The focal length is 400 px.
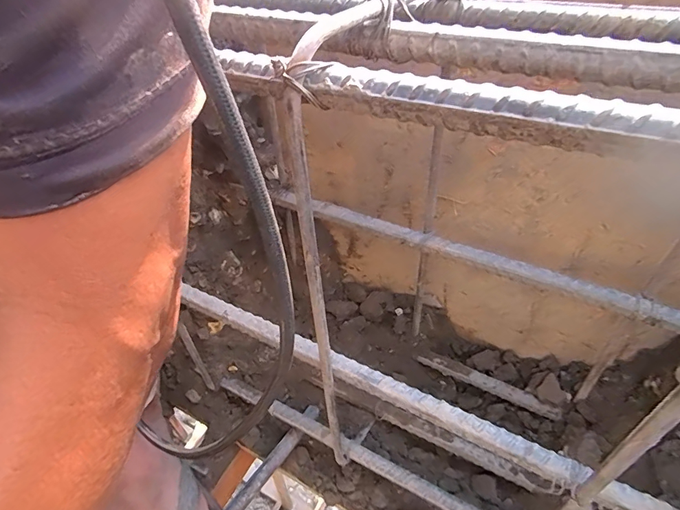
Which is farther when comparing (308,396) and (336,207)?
(308,396)

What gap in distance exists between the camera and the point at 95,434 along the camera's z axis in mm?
130

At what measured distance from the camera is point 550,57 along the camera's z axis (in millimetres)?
151

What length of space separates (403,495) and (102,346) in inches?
12.85

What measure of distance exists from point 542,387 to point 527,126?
336 mm

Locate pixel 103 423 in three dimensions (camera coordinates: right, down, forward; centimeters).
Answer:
(-8.0, 5.7, 13.2)

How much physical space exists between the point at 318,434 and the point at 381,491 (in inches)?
2.78

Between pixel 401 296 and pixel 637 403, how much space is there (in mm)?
219

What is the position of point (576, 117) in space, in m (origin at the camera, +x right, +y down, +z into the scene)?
(0.065, -0.038, 0.116)

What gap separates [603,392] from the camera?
373mm

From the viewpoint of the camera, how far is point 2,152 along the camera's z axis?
0.091m

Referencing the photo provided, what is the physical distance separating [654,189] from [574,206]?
48 millimetres

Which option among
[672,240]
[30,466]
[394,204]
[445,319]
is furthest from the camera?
[445,319]

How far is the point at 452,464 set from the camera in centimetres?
37.6

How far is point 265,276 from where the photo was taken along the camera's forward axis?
44.4 centimetres

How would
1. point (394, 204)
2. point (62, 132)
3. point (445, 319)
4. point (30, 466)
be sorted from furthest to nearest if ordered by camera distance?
1. point (445, 319)
2. point (394, 204)
3. point (30, 466)
4. point (62, 132)

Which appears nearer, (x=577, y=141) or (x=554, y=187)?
(x=577, y=141)

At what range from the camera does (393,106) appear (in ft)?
0.448

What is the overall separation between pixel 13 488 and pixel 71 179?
3.75 inches

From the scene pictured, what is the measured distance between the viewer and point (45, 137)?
0.094 metres

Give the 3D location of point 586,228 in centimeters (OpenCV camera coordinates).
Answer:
(18.6, -2.0, 32.1)

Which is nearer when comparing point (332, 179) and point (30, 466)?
point (30, 466)

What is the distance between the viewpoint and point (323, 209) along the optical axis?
1.186 ft
